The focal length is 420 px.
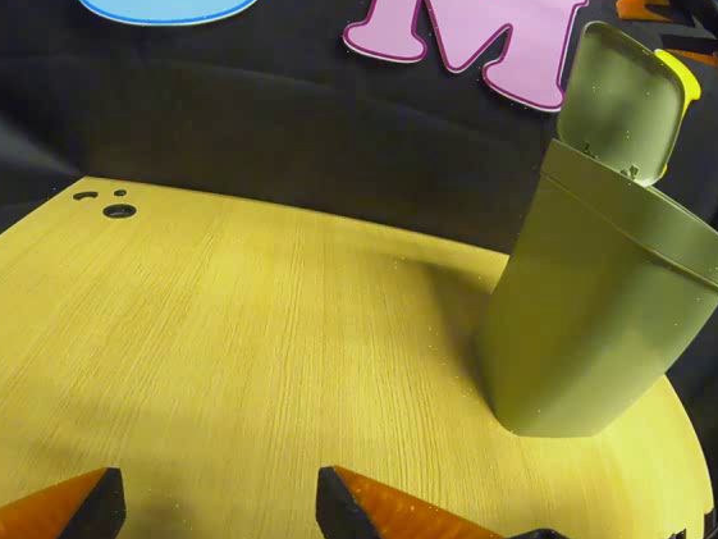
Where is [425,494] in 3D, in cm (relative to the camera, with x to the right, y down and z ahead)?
(7.3, 20.6, 29.6)

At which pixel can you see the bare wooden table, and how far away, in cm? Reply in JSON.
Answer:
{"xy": [187, 337], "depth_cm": 37.3}

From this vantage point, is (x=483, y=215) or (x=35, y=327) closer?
(x=35, y=327)

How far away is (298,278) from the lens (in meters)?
0.535

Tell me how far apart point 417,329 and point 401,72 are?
39.7cm

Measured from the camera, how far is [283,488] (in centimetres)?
26.3

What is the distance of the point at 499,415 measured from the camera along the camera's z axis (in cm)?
39.9

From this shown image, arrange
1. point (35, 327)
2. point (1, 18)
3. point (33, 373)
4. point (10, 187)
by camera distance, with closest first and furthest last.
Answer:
point (33, 373), point (35, 327), point (1, 18), point (10, 187)

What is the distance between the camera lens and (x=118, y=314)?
0.367m

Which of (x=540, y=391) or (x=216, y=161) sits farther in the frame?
(x=216, y=161)

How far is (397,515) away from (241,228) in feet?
1.864

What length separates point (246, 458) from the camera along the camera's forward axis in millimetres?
276

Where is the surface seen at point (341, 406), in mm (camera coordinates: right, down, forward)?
(-11, 141, 360)

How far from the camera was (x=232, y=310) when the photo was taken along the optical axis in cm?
43.5

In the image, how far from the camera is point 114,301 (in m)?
0.383

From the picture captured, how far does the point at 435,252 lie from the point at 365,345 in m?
0.342

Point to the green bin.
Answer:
(590, 316)

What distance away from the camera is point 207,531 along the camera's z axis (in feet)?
0.686

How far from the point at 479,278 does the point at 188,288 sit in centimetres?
48.0
